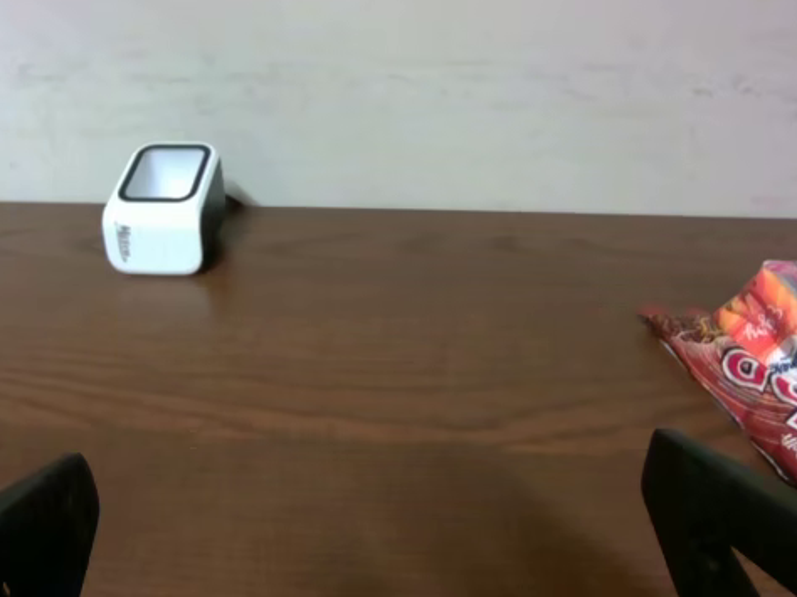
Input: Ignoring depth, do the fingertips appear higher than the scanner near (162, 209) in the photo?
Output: No
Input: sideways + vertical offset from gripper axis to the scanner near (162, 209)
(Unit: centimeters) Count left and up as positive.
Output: [16.3, -5.5]
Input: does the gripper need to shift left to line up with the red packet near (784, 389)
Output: No
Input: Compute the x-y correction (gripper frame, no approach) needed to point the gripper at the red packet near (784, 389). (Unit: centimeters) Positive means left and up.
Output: [-24.7, -11.0]
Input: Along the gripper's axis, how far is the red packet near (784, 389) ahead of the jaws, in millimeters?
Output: 191
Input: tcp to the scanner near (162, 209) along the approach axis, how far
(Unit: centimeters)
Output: 36.9
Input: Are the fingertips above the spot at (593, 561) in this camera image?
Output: Yes
